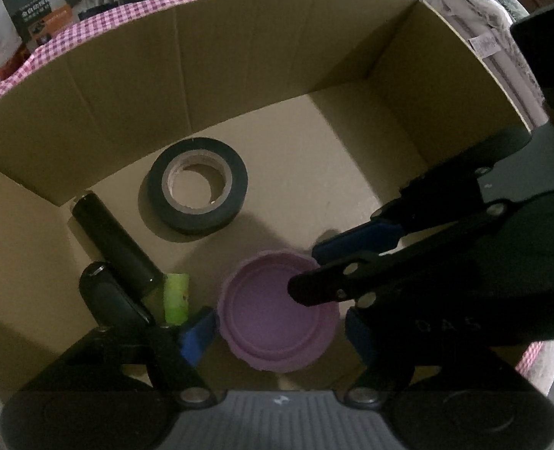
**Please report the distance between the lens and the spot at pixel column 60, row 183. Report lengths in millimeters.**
Approximately 148 millimeters.

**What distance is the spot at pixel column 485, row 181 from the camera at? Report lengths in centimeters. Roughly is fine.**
Approximately 9 centimeters.

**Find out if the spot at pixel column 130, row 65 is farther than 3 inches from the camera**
Yep.

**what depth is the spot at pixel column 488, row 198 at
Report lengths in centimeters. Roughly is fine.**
Approximately 8 centimeters.

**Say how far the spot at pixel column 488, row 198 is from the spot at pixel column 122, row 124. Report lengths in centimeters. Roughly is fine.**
Approximately 19 centimeters.

